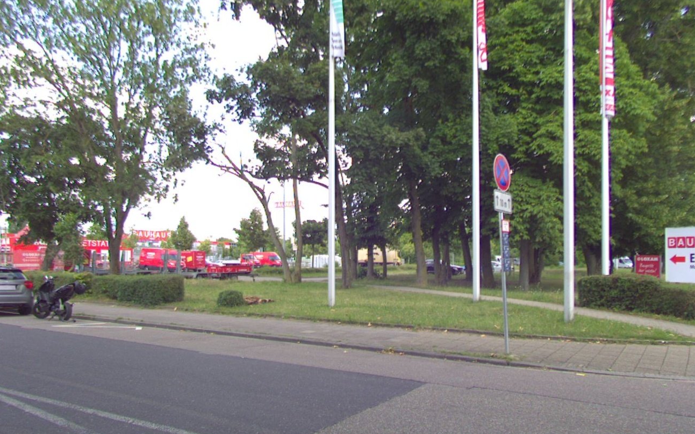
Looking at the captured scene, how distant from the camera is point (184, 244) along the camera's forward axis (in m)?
62.8

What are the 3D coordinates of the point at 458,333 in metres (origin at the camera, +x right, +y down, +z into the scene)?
(2.21, 2.25, 10.66)

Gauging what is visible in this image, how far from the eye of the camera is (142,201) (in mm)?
31771

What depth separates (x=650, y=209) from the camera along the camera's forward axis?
23.6 meters

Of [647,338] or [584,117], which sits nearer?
[647,338]

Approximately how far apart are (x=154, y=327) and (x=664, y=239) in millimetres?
21500

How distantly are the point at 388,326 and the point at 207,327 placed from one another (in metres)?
4.21

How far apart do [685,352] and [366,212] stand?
23865mm

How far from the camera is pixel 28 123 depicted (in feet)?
91.3

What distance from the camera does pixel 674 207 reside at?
2559 cm

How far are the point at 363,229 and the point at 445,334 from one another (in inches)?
807

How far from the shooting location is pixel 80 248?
86.4 ft

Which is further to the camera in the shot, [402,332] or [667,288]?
[667,288]

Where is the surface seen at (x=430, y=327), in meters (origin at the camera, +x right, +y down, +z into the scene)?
(1.73, 2.26, 11.21)

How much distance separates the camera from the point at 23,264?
160 feet

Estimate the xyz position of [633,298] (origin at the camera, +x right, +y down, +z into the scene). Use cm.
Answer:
(730, 203, 1379)

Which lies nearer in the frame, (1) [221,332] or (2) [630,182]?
(1) [221,332]

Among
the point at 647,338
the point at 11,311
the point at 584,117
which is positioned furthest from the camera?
the point at 584,117

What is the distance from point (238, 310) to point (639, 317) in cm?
1014

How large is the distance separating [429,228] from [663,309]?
43.4 ft

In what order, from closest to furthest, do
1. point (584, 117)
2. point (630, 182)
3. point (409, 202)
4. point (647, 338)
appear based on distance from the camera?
point (647, 338) → point (584, 117) → point (409, 202) → point (630, 182)

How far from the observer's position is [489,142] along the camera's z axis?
1967 cm

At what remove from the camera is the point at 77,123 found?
1198 inches
